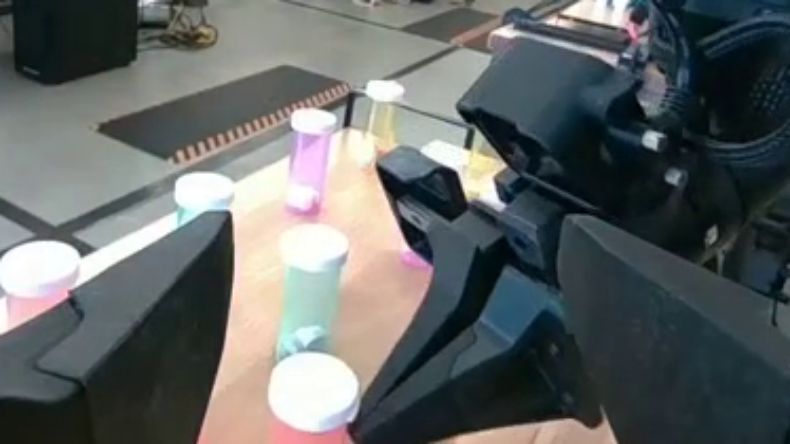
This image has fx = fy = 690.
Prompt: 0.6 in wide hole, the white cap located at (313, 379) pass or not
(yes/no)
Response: No.

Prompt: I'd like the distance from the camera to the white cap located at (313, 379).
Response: Roughly 203 mm.

